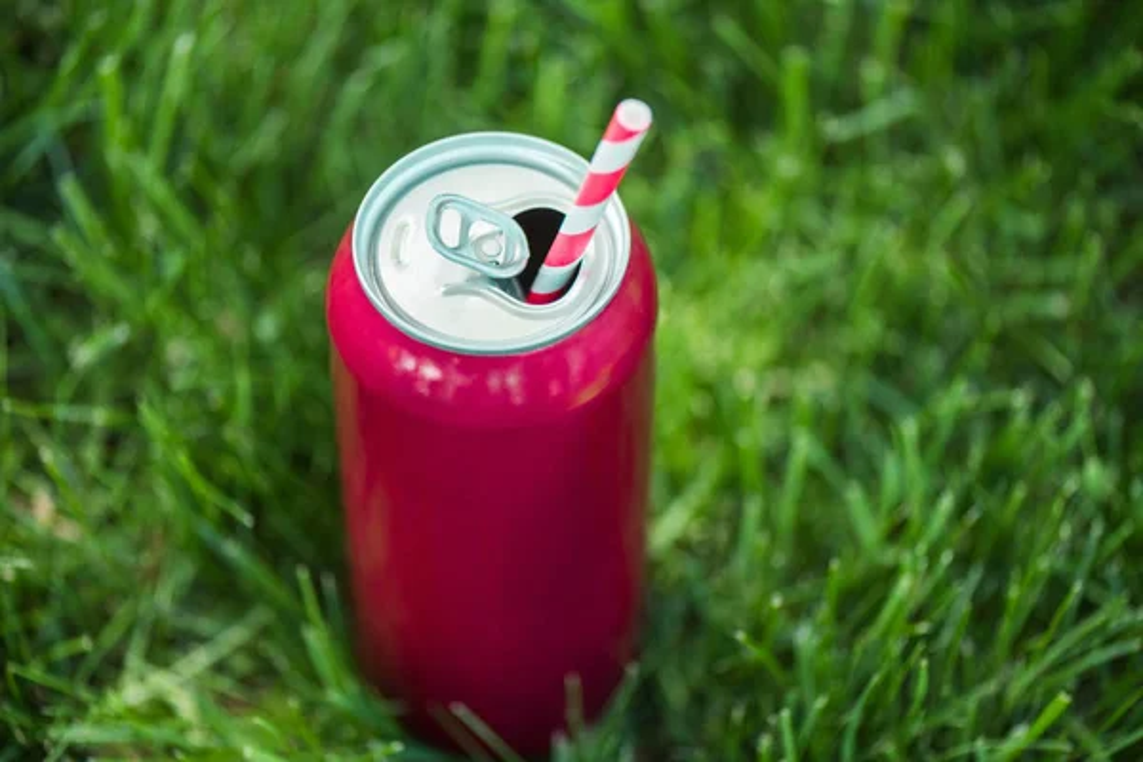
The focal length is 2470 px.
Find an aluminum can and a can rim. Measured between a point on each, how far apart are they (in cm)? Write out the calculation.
Aluminum can: at (492, 442), depth ≈ 48.9 cm
Can rim: at (473, 155), depth ≈ 50.0 cm
Difference across the image ≈ 5.8 cm
Depth difference = 50.0 − 48.9 = 1.1 cm
Straight-line distance = √(difference across the image² + depth difference²) = √(5.8² + 1.1²) = 5.9 cm
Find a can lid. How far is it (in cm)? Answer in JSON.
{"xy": [479, 244], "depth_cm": 48.6}
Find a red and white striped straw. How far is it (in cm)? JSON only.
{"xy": [591, 199], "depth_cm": 46.6}
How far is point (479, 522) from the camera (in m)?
0.513
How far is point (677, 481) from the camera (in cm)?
63.8
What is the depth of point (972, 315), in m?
0.663
